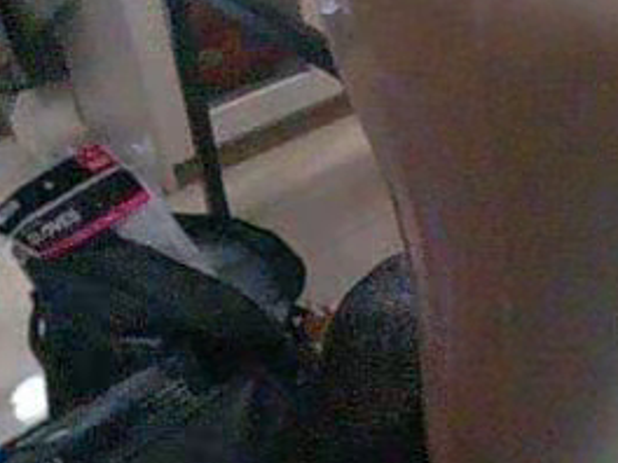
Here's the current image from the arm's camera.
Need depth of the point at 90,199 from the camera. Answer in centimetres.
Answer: 94.2
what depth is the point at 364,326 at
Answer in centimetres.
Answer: 7.1
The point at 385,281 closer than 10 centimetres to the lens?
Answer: yep
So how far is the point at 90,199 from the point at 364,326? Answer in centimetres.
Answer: 89.6
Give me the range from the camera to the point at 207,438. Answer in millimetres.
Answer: 853
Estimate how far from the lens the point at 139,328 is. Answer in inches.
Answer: 35.6
